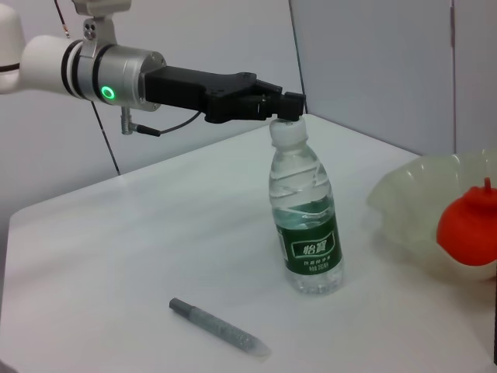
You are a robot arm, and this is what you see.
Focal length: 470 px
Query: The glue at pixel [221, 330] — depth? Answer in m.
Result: Along the camera's viewing axis, the glue at pixel [221, 330] is 0.437 metres out.
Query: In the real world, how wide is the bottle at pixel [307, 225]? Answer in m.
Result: The bottle at pixel [307, 225] has a width of 0.059 metres.
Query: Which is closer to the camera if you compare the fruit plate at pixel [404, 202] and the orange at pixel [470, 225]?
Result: Of the two, the fruit plate at pixel [404, 202] and the orange at pixel [470, 225], the one nearest the camera is the orange.
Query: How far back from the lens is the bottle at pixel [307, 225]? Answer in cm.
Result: The bottle at pixel [307, 225] sits 43.3 centimetres from the camera.
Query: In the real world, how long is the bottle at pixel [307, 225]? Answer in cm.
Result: From one end to the other, the bottle at pixel [307, 225] is roughly 17.6 centimetres.
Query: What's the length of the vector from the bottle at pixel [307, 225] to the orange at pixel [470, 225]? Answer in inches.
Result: Going straight from the bottle at pixel [307, 225] to the orange at pixel [470, 225] covers 6.0 inches.
